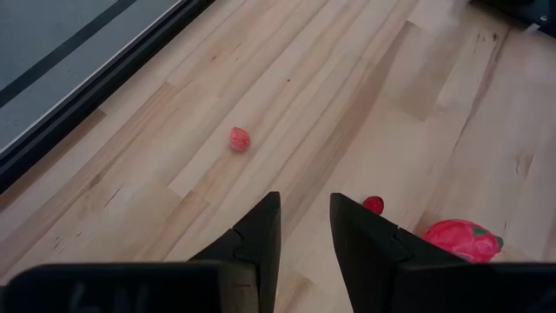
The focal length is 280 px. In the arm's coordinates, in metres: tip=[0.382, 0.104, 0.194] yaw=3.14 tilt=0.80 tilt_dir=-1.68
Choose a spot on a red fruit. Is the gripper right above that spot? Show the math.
Red fruit: at (458, 236)
Where the gripper would land: (271, 260)
Gap right in the image ≈ 0.179 m
Gap up in the image ≈ 0.018 m
Image right, in the arm's axes = (cos(yaw), sin(yaw)) = (cos(3.14), sin(3.14)) = (-1.000, 0.002)
Image up, in the arm's axes = (-sin(yaw), cos(yaw)) = (-0.002, -1.000)
Move = gap right × image right + gap up × image up = 0.179 × (-1.000, 0.002) + 0.018 × (-0.002, -1.000) = (-0.179, -0.018) m
Target = tip + move = (0.382, 0.104) + (-0.179, -0.018) = (0.203, 0.086) m
Distance to move = √((-0.179)² + (-0.018)²) = 0.180 m
Lined up (within 0.02 m)? 0.180 ≥ 0.02, so no
